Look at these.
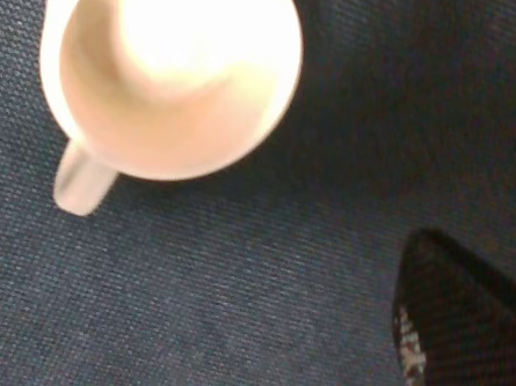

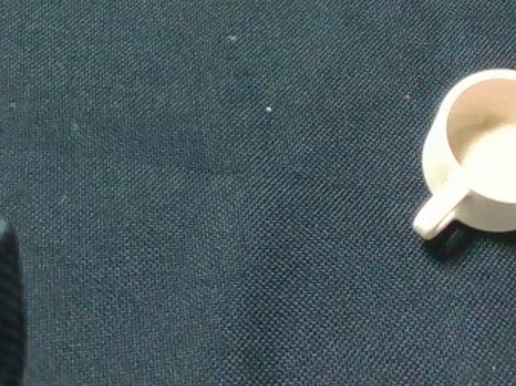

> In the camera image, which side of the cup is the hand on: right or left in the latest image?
left
